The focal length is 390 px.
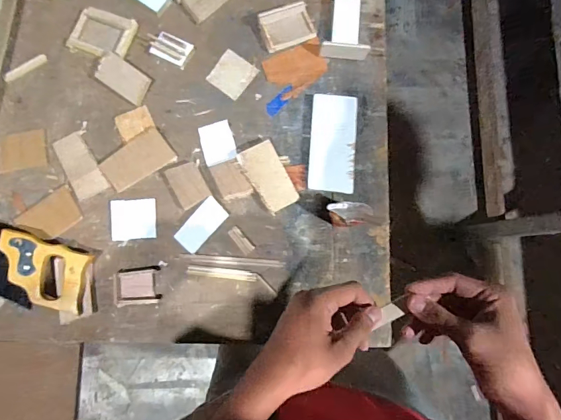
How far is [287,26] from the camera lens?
0.678 m

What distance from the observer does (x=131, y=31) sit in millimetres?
691

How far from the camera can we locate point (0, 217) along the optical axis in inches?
25.66

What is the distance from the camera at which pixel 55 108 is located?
26.63 inches

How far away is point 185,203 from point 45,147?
0.861ft

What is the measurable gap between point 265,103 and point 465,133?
1.120m

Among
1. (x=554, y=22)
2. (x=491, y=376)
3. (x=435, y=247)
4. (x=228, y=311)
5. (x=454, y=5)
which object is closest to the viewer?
(x=491, y=376)

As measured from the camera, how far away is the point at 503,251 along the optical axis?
121.4cm

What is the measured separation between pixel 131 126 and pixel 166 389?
1.027 m

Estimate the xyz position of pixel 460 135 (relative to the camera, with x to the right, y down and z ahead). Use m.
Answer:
(0.692, -0.286, 1.523)

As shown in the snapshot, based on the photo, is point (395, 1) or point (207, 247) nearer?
point (207, 247)

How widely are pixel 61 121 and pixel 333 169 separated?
47.5 centimetres

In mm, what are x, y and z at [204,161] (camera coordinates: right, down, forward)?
(-129, -82, 665)

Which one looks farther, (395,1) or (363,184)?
(395,1)

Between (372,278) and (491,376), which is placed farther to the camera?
(372,278)

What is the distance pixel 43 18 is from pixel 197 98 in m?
0.309

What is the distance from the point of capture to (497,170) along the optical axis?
1.254m

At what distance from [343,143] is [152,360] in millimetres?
1109

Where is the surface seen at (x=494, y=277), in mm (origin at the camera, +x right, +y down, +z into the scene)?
(663, 209, 1234)

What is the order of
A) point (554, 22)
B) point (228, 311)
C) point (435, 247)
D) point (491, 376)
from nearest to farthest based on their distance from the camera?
point (491, 376) < point (228, 311) < point (554, 22) < point (435, 247)

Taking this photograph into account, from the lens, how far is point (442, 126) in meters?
1.538

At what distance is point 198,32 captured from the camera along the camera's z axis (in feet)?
2.309

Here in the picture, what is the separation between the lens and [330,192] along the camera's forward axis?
65.7 centimetres
